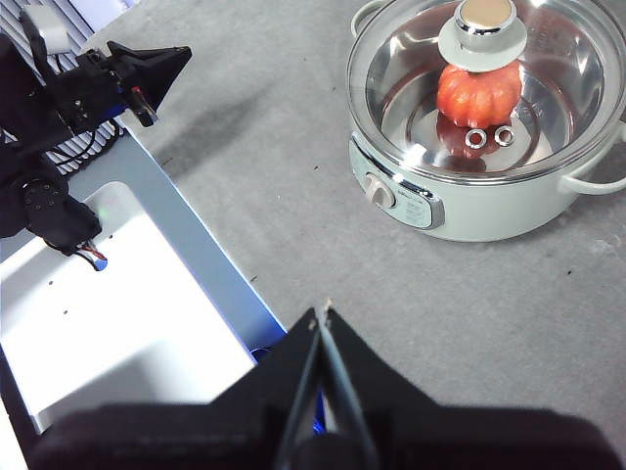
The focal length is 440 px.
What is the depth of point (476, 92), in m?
0.422
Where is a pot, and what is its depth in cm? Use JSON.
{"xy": [499, 193], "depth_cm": 35.8}
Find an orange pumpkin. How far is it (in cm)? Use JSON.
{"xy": [474, 100], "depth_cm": 42.6}
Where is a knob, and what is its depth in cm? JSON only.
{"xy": [379, 195], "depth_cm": 42.0}
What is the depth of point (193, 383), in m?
0.479
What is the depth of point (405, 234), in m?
0.492
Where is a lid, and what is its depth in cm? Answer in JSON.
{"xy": [572, 103], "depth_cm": 44.0}
